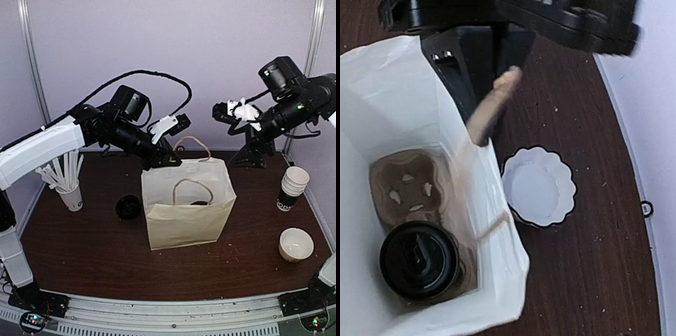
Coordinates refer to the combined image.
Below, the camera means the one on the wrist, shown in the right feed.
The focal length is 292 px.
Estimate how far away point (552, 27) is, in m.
0.079
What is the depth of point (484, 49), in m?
0.133
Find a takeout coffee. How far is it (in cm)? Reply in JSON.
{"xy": [419, 260], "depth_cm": 31.1}
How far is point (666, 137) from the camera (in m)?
0.537
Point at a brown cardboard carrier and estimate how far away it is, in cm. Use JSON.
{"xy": [404, 191], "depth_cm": 38.3}
